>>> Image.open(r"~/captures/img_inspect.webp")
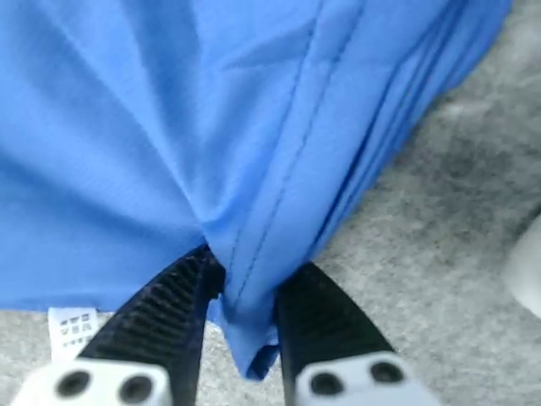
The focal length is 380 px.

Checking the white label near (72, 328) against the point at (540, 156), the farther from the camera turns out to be the white label near (72, 328).
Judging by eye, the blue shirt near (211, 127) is 3.8in from the camera.
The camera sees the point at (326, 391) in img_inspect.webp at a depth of 3.0in.
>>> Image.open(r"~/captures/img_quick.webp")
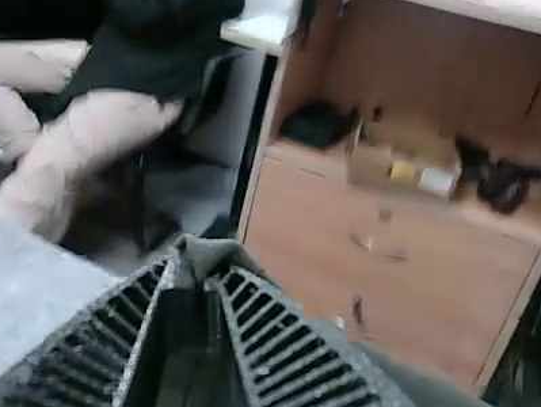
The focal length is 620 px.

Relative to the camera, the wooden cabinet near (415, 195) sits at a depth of 41.3in.
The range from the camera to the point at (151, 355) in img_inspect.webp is 3.2in.
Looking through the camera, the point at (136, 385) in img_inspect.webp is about 2.9in away.
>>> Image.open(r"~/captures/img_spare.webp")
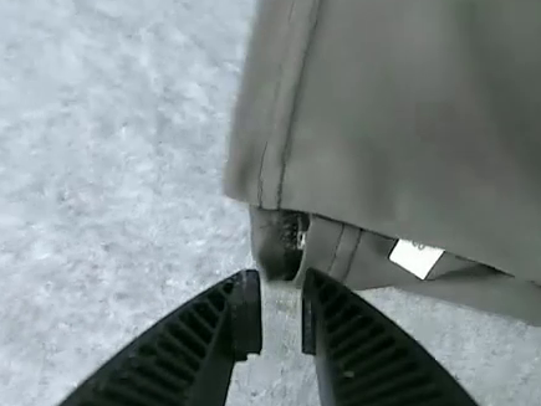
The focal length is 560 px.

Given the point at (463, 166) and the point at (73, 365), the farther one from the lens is the point at (73, 365).
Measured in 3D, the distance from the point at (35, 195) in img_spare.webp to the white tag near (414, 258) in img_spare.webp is 5.3in.
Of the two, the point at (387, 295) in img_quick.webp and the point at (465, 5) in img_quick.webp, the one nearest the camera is the point at (465, 5) in img_quick.webp.
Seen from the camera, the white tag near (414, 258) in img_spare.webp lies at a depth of 8.0in.
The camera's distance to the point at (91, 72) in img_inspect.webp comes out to 3.7in.
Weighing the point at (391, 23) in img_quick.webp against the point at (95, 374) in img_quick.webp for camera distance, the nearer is the point at (95, 374) in img_quick.webp.
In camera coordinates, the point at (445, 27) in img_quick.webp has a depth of 44.9in.
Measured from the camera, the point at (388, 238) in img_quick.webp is 42.8in away.
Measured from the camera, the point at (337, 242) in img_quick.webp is 44.0in away.
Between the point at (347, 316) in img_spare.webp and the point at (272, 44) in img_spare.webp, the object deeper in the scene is the point at (272, 44) in img_spare.webp.
